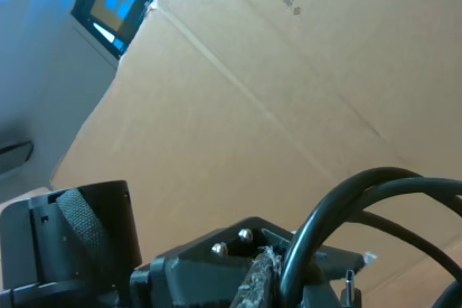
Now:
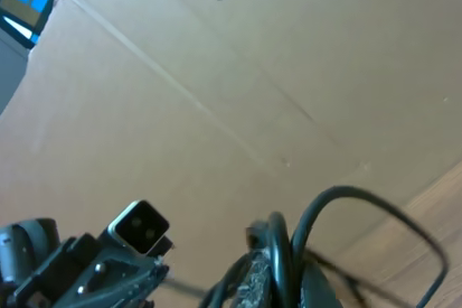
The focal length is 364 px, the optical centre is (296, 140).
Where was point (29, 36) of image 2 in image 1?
[112, 40]
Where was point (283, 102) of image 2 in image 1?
[351, 116]
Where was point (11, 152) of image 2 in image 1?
[97, 147]
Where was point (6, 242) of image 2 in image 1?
moved
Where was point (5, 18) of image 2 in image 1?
[94, 24]
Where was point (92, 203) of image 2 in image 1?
[162, 199]
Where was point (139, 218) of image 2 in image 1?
moved
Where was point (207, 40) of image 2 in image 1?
[281, 53]
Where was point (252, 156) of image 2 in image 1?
[316, 167]
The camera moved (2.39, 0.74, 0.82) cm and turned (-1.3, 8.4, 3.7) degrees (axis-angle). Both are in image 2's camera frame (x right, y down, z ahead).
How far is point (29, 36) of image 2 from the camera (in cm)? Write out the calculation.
In image 1: (112, 40)
Lens distortion: small
Corrected for the turn = (112, 40) rotated by (1.3, -8.4, -3.7) degrees = (30, 36)
Shift in x = 30 - 29 = 1 px, too small to triangulate
Depth by eye ≈ 287.2 cm
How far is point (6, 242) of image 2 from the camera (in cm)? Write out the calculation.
In image 1: it moved, so can't triangulate
Depth by eye ≈ 33.3 cm
